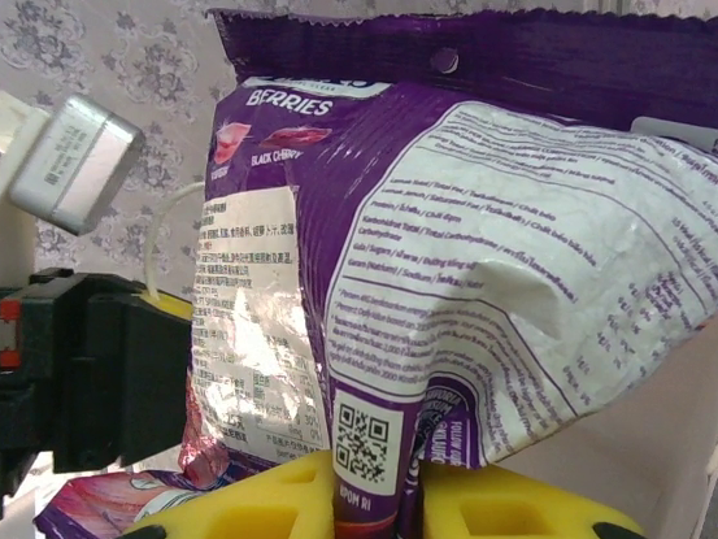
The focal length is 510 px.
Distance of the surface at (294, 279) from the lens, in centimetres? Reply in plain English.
I'd estimate 9.3 cm.
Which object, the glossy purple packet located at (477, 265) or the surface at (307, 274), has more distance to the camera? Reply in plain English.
That's the surface at (307, 274).
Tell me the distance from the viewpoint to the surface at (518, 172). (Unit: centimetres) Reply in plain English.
Somewhere near 7.2 cm.
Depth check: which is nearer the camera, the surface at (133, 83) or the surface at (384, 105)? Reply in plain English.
The surface at (384, 105) is closer.
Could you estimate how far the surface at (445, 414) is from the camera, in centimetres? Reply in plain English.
I'd say 7.2 cm.
